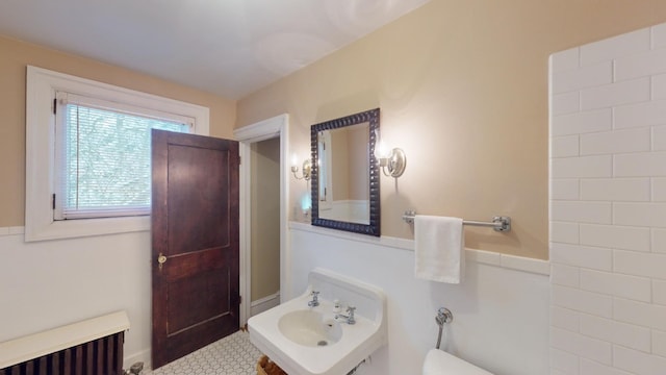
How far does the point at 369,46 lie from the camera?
5.18 ft

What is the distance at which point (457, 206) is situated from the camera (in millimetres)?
1238

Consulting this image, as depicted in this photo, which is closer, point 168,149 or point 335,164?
point 335,164

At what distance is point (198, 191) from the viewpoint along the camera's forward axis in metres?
2.35

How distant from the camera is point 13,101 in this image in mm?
1677

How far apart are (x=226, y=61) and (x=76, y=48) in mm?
969

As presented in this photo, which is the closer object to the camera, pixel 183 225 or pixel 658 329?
pixel 658 329

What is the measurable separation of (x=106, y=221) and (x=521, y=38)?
2.82 meters

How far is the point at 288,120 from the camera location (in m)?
2.14

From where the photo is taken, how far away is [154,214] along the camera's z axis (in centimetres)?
209

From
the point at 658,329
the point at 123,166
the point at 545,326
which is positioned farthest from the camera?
the point at 123,166

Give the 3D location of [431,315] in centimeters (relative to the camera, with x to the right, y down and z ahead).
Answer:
(49, 64, 132)

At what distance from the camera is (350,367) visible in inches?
50.2

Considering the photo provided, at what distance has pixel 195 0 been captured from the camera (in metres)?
1.31

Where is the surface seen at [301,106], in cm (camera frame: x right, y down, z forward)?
(-25, -63, 204)

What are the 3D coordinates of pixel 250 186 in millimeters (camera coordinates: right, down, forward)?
(-886, -6, 2801)

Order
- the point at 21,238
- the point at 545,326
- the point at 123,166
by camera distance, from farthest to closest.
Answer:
the point at 123,166 > the point at 21,238 > the point at 545,326

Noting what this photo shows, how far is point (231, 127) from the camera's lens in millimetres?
2768

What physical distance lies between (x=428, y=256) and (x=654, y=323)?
0.70m

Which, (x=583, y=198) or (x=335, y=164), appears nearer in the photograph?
(x=583, y=198)

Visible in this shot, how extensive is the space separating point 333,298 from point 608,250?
1.39 m

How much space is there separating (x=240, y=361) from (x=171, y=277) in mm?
919

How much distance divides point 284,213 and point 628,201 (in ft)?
6.28
